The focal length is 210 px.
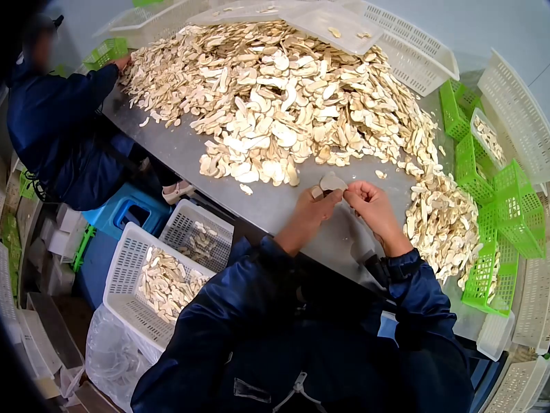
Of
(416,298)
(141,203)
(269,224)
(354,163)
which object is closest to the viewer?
(416,298)

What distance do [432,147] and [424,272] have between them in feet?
1.362

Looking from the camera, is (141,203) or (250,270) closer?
(250,270)

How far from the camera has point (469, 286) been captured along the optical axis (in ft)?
1.218

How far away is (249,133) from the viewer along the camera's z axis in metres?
0.430

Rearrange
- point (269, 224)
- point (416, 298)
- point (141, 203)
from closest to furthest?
1. point (416, 298)
2. point (269, 224)
3. point (141, 203)

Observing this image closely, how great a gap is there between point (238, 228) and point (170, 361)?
36.4 cm

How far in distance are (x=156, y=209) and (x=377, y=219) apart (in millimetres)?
1074

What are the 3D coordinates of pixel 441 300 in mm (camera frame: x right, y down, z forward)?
(302, 178, 269)

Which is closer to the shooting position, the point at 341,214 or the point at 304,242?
the point at 304,242

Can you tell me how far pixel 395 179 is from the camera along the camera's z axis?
47.9 centimetres

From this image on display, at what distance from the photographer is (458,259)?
38.1cm

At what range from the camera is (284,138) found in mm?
435

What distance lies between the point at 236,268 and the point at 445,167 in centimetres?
66.8

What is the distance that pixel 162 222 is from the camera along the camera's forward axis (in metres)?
1.103

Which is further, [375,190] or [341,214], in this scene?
[341,214]

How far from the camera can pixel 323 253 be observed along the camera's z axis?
0.418 meters

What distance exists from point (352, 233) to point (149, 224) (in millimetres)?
1043

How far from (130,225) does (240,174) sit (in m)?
0.613

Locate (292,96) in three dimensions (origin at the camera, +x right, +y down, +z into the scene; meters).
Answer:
(0.032, -0.236, 0.410)

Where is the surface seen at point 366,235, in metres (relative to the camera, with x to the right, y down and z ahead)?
(0.201, 0.065, 0.432)

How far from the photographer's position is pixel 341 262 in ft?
1.358

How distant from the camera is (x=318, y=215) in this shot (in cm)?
37.4
